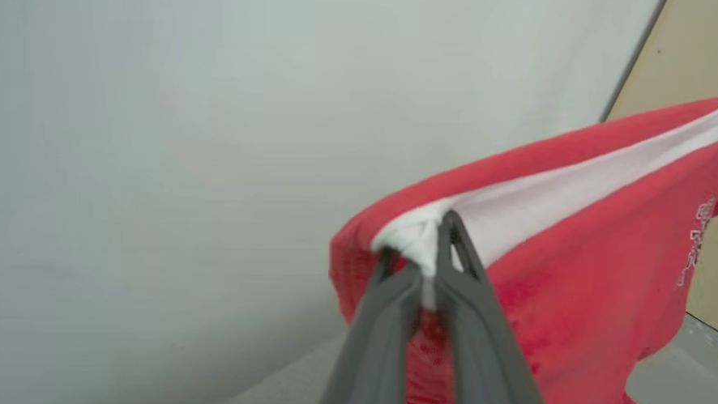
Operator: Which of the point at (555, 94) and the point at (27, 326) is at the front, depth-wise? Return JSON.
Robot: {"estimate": "point at (27, 326)"}
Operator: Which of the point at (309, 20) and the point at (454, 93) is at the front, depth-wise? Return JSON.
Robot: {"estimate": "point at (309, 20)"}
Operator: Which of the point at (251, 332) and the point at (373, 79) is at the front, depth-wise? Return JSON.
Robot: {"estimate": "point at (373, 79)"}
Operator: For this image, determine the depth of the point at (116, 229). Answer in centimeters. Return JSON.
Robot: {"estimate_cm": 37.3}
